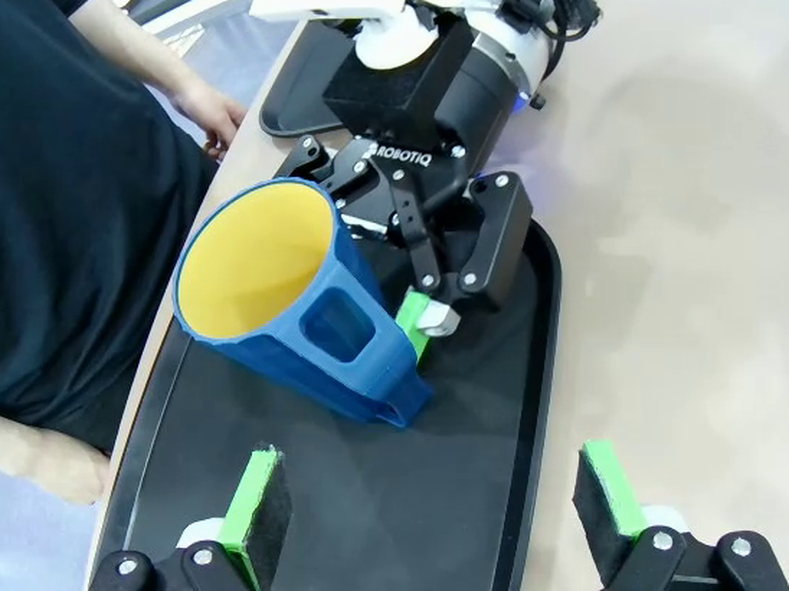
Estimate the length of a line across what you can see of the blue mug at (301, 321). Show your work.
Physical span ≈ 6.2 cm
Endpoints: (237, 358), (374, 280)
Span in pixels = √((374 - 237)² + (358 - 280)²) = 158 px
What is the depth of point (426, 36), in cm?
20.8
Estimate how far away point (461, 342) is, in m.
0.285
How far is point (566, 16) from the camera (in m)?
0.243
